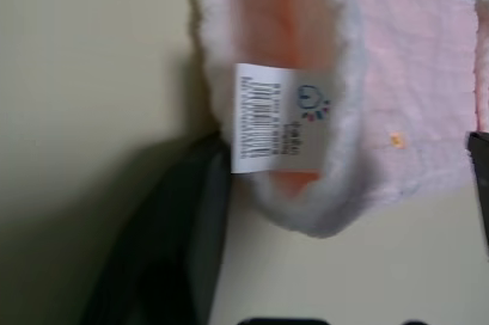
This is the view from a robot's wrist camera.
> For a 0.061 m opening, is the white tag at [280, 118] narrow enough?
yep
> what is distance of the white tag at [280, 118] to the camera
approx. 123 mm
